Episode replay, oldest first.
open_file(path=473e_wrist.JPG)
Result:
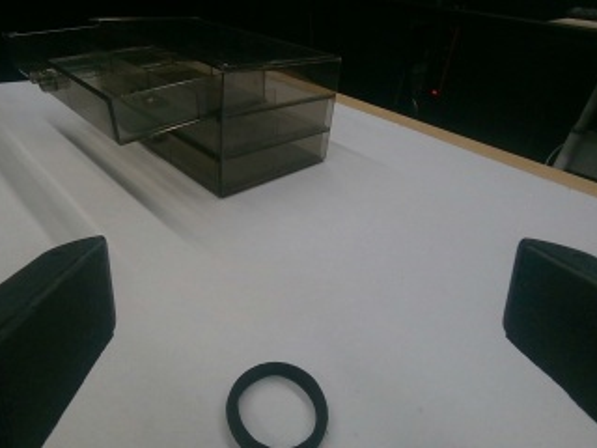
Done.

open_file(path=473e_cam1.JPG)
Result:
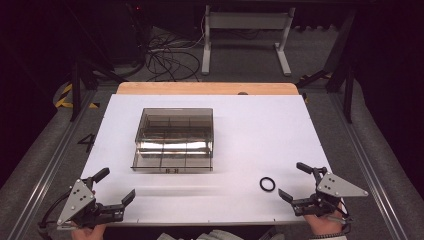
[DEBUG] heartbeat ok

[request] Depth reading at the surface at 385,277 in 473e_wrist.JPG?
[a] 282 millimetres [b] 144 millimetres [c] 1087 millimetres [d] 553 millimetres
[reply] [a] 282 millimetres
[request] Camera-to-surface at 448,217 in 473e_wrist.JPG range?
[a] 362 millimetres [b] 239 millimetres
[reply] [a] 362 millimetres
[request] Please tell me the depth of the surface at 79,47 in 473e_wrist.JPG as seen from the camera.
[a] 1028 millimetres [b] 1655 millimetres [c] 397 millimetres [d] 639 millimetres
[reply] [c] 397 millimetres
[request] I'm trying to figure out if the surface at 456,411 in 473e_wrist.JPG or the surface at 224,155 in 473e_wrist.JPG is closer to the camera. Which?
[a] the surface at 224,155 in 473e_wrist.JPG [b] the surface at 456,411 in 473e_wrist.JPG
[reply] [b] the surface at 456,411 in 473e_wrist.JPG
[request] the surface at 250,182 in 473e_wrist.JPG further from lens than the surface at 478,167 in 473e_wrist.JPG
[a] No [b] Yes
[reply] [a] No
